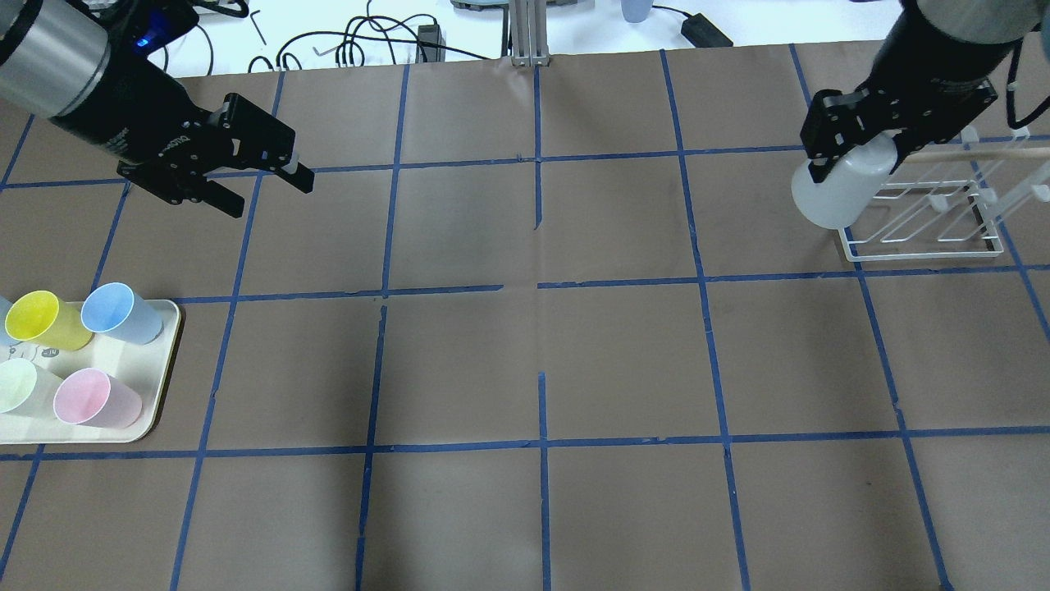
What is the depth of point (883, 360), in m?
0.807
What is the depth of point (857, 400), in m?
0.789
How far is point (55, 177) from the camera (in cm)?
103.4
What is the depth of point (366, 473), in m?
0.780
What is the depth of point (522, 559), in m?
0.722
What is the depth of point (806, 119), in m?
0.471
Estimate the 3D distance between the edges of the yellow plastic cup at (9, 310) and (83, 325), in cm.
11.5
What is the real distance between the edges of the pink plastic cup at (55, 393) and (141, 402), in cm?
10.0
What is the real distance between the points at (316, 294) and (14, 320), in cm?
42.3
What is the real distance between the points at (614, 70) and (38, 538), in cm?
113.6
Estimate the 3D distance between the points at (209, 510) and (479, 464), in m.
0.369
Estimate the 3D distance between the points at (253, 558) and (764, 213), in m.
0.888
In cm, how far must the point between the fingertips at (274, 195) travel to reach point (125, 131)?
14.3
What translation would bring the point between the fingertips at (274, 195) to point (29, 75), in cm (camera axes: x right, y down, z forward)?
-7.3, -4.4, -18.1
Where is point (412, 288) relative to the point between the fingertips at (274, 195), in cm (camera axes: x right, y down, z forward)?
5.8, 8.3, 35.7
